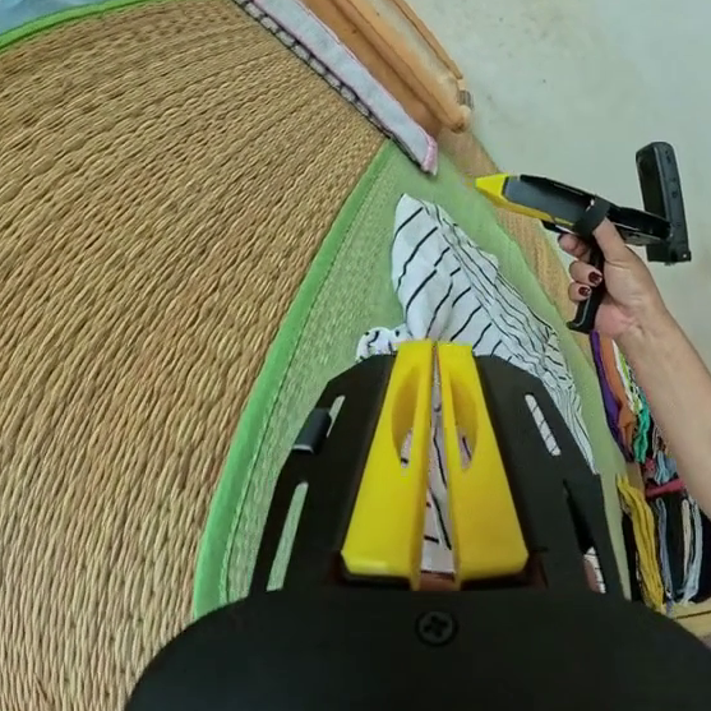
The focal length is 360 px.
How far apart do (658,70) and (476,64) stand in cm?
50.8

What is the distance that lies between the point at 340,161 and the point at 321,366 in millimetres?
242

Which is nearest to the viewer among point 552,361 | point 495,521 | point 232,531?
point 495,521

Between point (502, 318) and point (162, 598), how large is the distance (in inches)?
21.14

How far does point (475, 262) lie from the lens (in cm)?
52.7

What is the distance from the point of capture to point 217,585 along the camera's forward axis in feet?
0.498

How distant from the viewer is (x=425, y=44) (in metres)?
0.655

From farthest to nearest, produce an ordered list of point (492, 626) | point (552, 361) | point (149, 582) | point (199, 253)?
1. point (552, 361)
2. point (199, 253)
3. point (149, 582)
4. point (492, 626)

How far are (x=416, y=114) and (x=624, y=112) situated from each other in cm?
70.0

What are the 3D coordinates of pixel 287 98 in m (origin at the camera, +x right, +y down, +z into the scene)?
(-0.084, -0.267, 0.326)

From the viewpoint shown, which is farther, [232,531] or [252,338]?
[252,338]

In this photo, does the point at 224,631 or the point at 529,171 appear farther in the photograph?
the point at 529,171

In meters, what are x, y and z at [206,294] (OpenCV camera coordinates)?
(-0.092, -0.036, 0.212)

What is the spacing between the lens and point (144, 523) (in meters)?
0.146

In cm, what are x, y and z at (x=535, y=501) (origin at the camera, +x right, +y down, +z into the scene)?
(3.7, 3.1, 6.6)

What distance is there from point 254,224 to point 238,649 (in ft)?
0.846

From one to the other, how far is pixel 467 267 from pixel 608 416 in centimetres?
87.8

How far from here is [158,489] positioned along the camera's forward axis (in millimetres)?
157

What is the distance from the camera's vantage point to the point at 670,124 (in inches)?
24.58

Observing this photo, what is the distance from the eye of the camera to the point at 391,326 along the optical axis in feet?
1.065

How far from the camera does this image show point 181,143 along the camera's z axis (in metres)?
0.224

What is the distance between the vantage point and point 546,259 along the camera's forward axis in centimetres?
95.4

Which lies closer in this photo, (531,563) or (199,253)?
(531,563)
